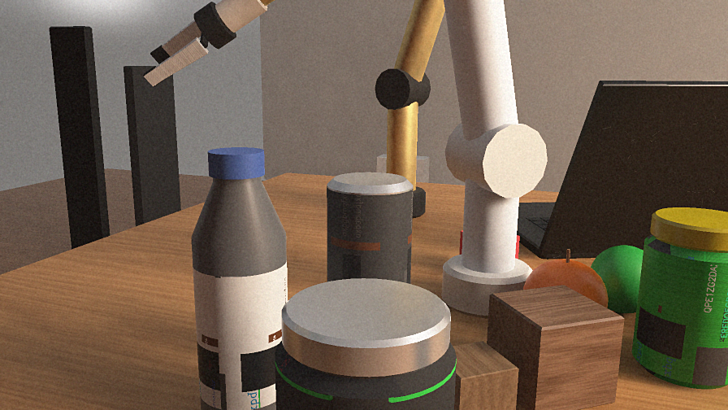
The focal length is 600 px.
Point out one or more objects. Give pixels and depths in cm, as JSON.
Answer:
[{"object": "block", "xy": [484, 379], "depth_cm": 33.2}, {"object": "jar", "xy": [365, 348], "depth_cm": 21.2}, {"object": "laptop", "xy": [634, 167], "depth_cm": 57.9}, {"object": "cube", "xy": [557, 346], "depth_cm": 34.8}]

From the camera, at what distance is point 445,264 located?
0.527m

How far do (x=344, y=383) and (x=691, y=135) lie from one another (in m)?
0.479

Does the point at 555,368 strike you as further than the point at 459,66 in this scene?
No

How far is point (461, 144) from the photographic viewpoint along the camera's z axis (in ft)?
1.629

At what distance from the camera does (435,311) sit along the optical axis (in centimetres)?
23.9

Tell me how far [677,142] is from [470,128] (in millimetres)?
223

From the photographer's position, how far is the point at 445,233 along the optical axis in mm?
753

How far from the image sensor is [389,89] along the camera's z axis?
0.790 m

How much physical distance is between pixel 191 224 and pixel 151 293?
242 mm

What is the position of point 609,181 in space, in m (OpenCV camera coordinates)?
(0.239, -0.023, 0.587)

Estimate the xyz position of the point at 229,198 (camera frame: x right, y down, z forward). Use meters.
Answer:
(-0.071, -0.004, 0.318)

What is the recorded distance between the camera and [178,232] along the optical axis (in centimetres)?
74.5

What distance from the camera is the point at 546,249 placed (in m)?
0.644

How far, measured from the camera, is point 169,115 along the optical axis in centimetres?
241.5

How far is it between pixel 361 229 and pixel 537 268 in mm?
180

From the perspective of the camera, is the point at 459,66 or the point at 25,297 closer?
the point at 459,66

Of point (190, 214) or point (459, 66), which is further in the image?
point (190, 214)
